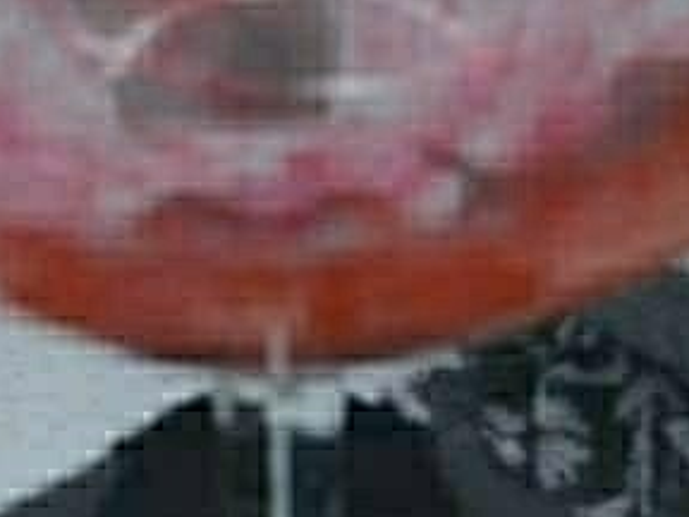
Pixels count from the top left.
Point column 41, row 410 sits 0.296 meters from the camera.
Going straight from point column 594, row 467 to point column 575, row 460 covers 0.004 meters.
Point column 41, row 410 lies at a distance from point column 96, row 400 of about 0.011 meters.
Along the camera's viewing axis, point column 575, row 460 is 0.288 meters out.
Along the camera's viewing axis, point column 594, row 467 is 0.286 meters out.
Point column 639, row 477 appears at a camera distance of 0.281 meters.
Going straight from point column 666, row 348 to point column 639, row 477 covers 0.024 meters.
